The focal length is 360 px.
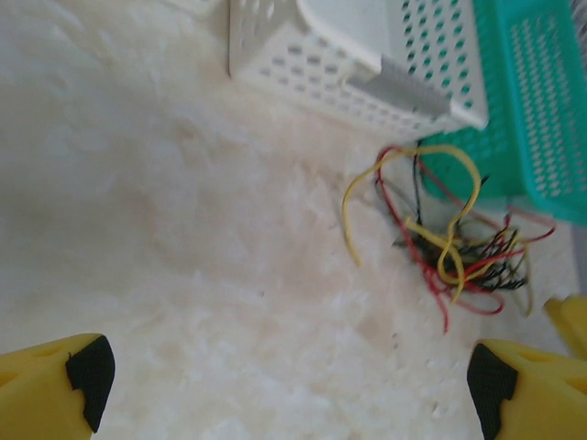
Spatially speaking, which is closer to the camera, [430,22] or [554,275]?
[430,22]

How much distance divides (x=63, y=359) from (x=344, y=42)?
18.6 cm

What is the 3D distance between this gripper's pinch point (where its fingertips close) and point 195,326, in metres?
0.121

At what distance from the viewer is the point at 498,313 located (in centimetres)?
42.8

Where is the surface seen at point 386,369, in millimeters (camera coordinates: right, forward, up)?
(80, 290, -119)

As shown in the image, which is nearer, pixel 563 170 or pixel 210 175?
pixel 210 175

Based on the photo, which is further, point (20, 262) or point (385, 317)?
point (385, 317)

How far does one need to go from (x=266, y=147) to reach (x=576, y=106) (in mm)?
433

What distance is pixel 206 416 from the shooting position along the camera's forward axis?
0.640 feet

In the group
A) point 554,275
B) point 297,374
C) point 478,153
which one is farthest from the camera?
point 554,275

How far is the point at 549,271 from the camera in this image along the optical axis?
21.99 inches

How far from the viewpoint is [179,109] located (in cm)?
21.7

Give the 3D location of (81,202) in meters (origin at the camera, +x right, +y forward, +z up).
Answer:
(-0.101, 0.176, 0.010)

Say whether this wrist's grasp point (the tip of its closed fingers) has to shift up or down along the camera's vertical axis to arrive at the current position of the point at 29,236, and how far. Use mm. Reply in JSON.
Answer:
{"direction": "up", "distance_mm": 28}

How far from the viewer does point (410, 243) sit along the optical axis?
334 mm

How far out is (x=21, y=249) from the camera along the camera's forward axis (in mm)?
158

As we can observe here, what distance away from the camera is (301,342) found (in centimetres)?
24.3

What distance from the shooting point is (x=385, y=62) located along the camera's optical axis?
0.690 feet

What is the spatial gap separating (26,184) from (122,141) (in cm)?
5.0

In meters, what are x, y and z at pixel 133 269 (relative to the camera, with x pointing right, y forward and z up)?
(-0.079, 0.186, -0.024)

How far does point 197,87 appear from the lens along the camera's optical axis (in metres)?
0.227

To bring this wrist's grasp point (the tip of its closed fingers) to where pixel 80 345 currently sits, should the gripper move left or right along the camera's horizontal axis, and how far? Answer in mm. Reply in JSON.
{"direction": "left", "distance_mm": 49}

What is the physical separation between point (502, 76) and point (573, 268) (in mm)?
528

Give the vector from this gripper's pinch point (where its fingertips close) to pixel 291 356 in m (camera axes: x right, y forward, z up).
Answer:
(0.002, 0.142, -0.053)

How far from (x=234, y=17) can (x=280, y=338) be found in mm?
213

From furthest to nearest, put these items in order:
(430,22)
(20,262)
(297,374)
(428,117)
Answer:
(430,22)
(428,117)
(297,374)
(20,262)
